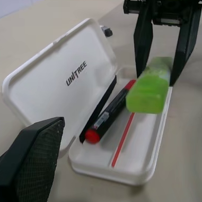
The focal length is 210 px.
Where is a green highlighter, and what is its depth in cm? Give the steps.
Location: (150, 87)
Edges: (136, 80), (168, 88)
Size in the image = √((168 - 136)² + (88 - 80)²) = 33 px
True size ≈ 2.8 cm
Depth = focal length · true size / size in the image = 210 · 2.8 / 33 = 17.8 cm
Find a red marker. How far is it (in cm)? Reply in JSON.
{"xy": [109, 113], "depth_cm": 24.4}
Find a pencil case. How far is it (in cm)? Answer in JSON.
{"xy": [152, 149], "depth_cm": 20.2}
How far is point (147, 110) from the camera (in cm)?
17.1
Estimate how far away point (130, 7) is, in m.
0.220
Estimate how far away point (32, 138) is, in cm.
7.2
